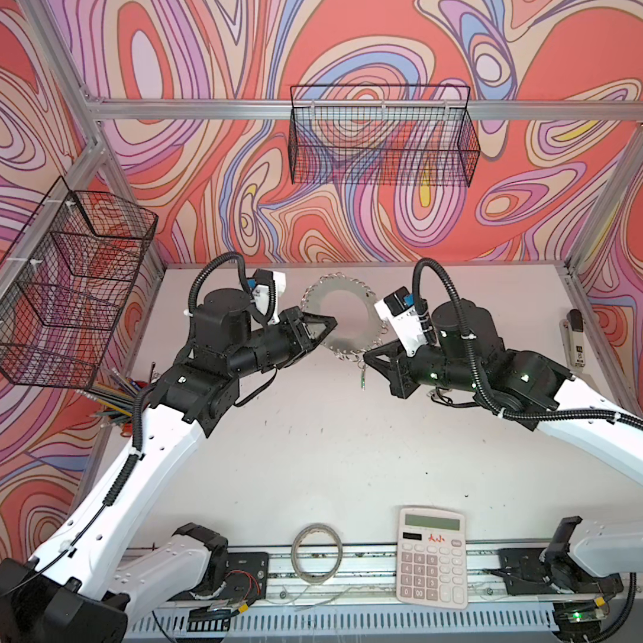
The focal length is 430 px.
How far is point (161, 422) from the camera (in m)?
0.48
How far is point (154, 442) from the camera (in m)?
0.46
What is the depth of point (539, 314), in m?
1.12
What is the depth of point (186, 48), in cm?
85.6
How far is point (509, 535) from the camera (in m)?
0.79
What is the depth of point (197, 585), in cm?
63.2
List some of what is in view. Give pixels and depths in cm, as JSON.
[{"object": "white stapler", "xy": [575, 339], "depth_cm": 103.8}, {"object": "clear tape roll", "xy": [304, 577], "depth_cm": 73.0}, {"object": "red cup with pens", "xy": [122, 397], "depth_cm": 85.2}, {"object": "white desk calculator", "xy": [432, 567], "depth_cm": 74.0}]
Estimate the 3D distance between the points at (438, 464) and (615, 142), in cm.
83.9
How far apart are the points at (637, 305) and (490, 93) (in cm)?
59.6
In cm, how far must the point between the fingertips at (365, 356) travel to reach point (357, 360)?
1.4
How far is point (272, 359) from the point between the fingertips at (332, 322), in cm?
13.0
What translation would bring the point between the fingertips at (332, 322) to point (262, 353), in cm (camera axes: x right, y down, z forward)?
-9.1, 3.9, -10.5
